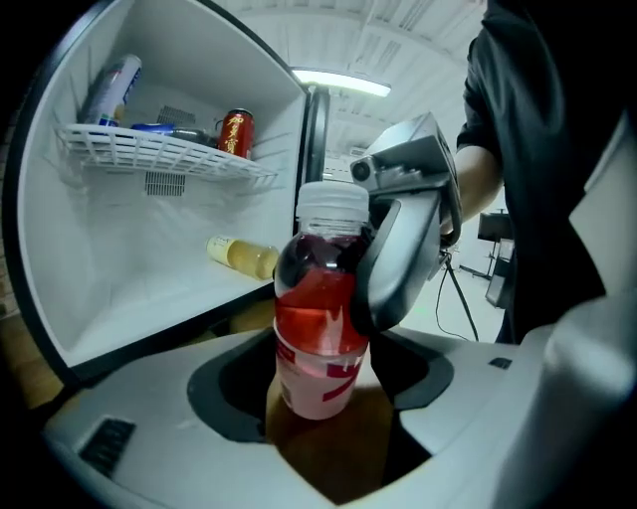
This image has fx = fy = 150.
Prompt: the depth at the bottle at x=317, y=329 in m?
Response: 0.064 m

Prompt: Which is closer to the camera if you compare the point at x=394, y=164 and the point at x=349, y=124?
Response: the point at x=394, y=164

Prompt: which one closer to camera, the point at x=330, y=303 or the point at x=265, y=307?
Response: the point at x=330, y=303

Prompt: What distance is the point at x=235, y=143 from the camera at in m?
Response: 0.226 m

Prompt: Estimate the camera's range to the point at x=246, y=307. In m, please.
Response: 0.245 m

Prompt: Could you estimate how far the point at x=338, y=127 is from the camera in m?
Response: 2.626 m

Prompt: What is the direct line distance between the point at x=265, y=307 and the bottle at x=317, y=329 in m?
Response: 0.237 m

